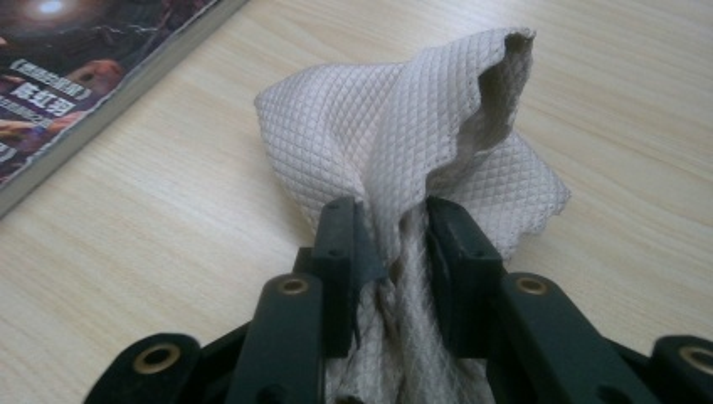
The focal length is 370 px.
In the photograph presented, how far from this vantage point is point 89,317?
112 millimetres

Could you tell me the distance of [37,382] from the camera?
103mm

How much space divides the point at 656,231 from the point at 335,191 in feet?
0.435

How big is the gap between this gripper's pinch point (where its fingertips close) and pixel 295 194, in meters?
0.030

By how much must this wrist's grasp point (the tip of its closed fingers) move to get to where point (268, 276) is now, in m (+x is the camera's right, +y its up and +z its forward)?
(-0.038, -0.019, 0.011)

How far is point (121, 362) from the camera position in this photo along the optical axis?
0.176 ft

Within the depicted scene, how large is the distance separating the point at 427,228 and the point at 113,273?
0.103m

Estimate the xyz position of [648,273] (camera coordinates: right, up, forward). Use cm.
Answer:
(10.7, -2.6, 13.3)

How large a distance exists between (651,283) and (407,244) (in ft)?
0.354

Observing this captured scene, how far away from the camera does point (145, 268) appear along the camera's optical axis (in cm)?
12.0

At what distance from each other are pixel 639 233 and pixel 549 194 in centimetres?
7.3

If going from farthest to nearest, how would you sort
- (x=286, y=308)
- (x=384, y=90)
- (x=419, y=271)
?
(x=384, y=90)
(x=419, y=271)
(x=286, y=308)

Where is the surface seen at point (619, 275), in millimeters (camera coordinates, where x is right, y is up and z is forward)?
(96, -27, 132)

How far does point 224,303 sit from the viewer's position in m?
0.117

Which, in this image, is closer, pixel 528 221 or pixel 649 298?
pixel 528 221

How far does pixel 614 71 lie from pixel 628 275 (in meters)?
0.112

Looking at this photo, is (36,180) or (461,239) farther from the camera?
(36,180)

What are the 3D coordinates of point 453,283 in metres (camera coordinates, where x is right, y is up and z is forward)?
(0.019, -0.016, 0.072)

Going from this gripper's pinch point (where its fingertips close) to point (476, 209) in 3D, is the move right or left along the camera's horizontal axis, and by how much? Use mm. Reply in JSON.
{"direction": "right", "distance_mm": 24}

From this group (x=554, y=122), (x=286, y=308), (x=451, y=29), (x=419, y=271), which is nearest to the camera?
(x=286, y=308)

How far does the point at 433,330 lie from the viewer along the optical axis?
78 mm

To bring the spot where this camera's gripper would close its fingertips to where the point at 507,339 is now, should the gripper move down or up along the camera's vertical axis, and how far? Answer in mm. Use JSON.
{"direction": "down", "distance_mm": 18}

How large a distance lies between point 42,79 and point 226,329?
128 millimetres

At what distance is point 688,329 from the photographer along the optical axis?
0.409ft

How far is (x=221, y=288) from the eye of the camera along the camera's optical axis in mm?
120

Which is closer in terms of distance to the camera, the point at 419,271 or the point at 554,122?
the point at 419,271

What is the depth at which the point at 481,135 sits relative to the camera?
9.9cm
